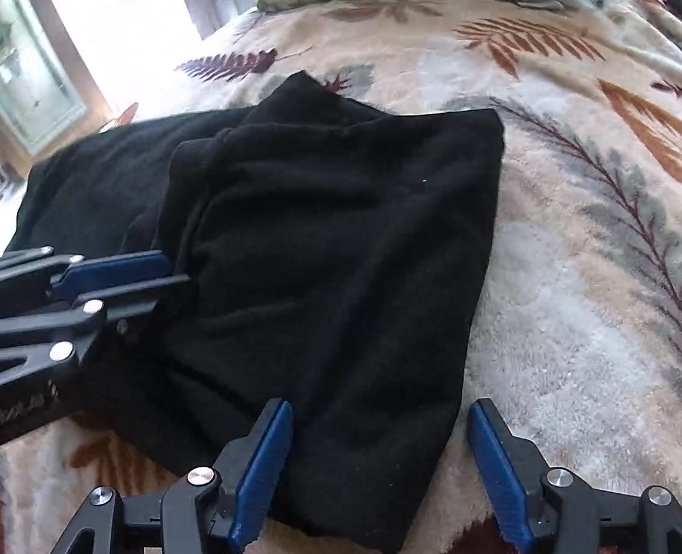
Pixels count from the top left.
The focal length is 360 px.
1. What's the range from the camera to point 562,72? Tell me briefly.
Somewhere near 217 millimetres.
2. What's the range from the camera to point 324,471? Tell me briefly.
Somewhere near 102 millimetres.
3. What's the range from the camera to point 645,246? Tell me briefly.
Somewhere near 128 millimetres.
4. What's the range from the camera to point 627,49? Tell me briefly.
Somewhere near 229 millimetres.
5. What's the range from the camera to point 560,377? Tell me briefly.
Somewhere near 109 millimetres.
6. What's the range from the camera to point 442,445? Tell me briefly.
Somewhere near 103 millimetres.
